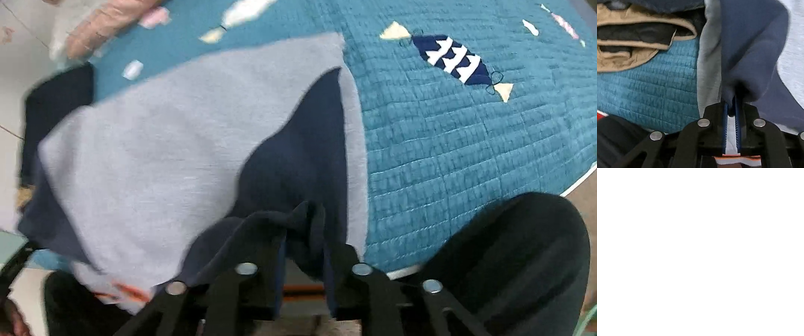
### camera to pixel [656, 19] distance pls
a) 9.6 centimeters
b) 44.2 centimeters
c) 20.6 centimeters
c

### How far away from the viewer does pixel [796, 65] sit?
a) 18.2 centimeters
b) 10.3 centimeters
a

### Camera distance of pixel [643, 129]?
a) 23.7 centimeters
b) 39.7 centimeters
c) 8.4 centimeters
d) 14.1 centimeters
a

### Pixel [611, 106] closer than 10 centimeters to the lens?
a) No
b) Yes
a

### What's the camera's distance to pixel [658, 46]?
a) 35.2 centimeters
b) 14.1 centimeters
c) 22.3 centimeters
c

